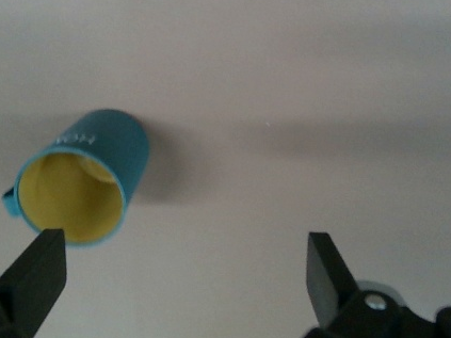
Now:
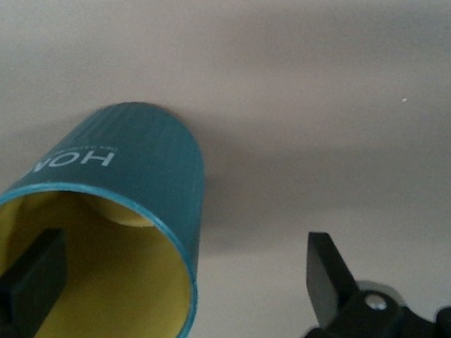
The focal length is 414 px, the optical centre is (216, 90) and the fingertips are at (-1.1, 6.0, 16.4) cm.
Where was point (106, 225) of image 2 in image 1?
[90, 181]
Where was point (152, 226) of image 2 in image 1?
[114, 183]
